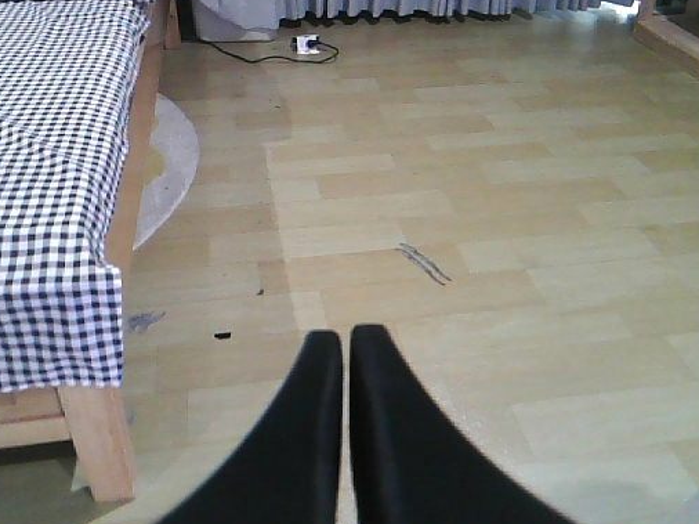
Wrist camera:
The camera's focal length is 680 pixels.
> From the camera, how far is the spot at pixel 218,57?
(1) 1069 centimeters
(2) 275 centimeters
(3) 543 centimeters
(2)
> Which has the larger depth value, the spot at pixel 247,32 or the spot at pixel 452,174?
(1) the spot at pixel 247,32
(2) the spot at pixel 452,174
(1)
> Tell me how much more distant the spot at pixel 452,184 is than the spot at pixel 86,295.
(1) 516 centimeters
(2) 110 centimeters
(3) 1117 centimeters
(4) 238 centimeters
(2)
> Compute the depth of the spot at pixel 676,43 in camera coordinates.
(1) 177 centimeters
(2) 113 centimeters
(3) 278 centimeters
(3)
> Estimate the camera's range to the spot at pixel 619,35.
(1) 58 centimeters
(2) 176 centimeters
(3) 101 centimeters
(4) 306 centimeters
(4)
